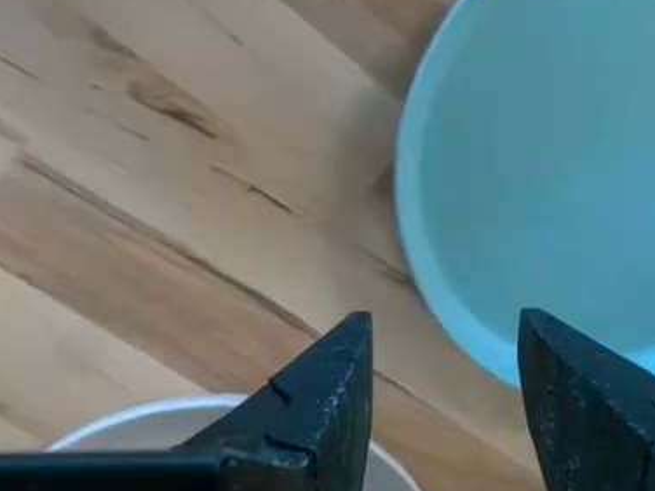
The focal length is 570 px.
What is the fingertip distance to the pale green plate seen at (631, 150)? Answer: Around 15.6 centimeters
